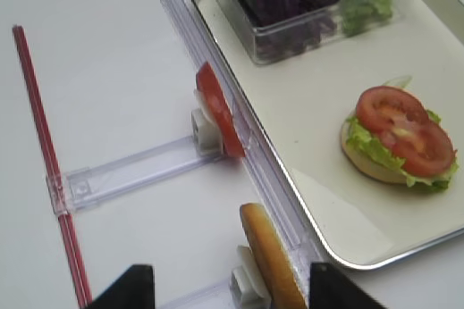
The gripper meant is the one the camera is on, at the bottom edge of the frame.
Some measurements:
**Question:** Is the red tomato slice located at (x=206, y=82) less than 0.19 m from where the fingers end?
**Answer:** No.

